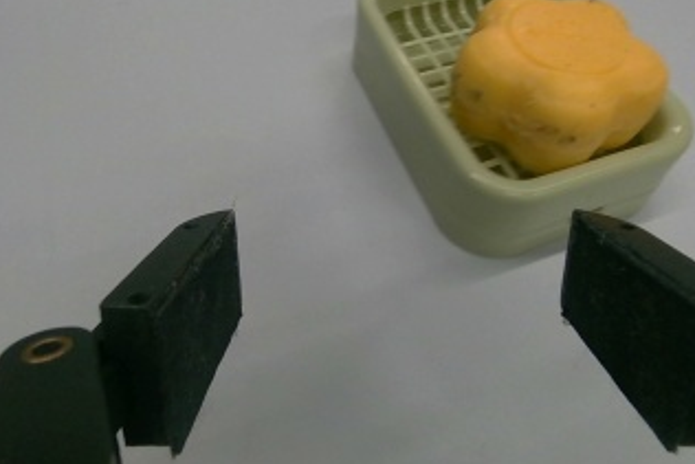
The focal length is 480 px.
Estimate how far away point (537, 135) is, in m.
0.143
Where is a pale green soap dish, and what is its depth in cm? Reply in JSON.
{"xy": [502, 212], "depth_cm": 14.4}
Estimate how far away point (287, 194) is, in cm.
17.5
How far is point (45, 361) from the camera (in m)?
0.061
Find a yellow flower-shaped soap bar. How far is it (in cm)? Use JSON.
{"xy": [559, 80], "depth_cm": 13.7}
